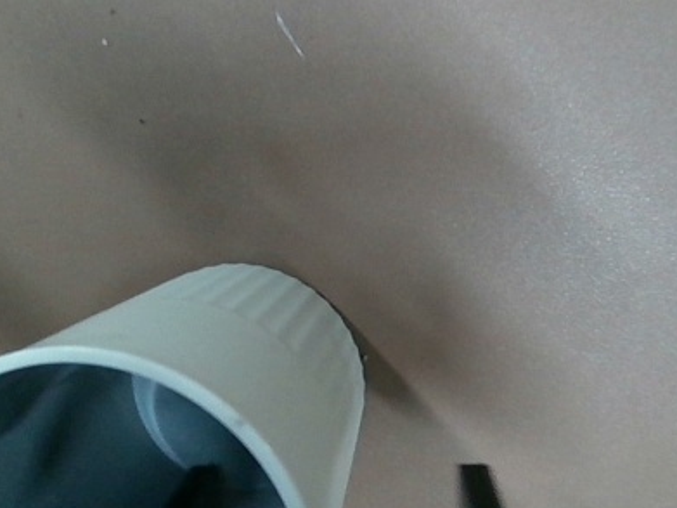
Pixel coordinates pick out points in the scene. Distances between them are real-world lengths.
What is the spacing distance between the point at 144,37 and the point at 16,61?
40mm

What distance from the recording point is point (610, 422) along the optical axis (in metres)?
0.190

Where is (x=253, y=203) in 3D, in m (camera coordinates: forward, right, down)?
(0.196, -0.024, -0.015)

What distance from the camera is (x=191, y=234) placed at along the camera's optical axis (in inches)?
7.92

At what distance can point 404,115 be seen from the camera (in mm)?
185

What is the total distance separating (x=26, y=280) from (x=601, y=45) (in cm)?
18.2

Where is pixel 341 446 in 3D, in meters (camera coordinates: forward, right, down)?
(0.158, 0.001, 0.045)

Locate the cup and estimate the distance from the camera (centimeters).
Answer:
[262, 352], 13.6 centimeters

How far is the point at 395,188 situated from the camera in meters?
0.189

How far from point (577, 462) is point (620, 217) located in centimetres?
7.3

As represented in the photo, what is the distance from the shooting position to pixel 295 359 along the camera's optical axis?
147 mm

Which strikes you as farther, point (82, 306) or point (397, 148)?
point (82, 306)

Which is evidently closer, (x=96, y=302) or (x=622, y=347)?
(x=622, y=347)

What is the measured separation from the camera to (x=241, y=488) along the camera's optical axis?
0.664 feet

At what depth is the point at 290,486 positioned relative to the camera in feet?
0.372

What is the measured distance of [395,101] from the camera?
185mm

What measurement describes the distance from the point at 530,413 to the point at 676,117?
93 mm
